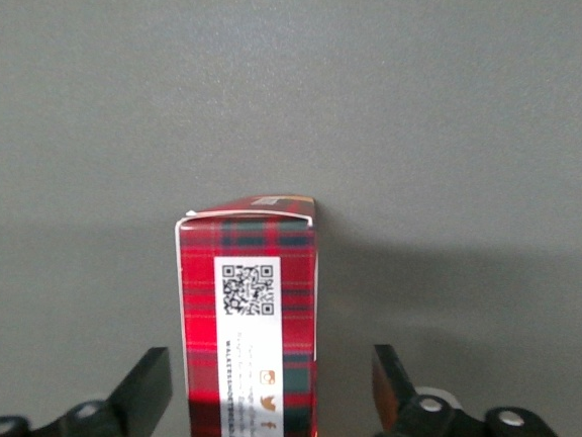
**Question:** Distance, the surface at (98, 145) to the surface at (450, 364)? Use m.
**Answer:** Approx. 0.23 m

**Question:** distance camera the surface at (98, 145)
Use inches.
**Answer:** Approx. 8 in

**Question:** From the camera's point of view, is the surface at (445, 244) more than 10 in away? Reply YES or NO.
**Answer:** NO

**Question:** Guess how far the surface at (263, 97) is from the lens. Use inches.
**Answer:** Approx. 8 in

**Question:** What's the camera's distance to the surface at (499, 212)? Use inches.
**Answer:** Approx. 8 in

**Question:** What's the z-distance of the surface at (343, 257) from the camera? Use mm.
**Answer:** Approx. 209 mm

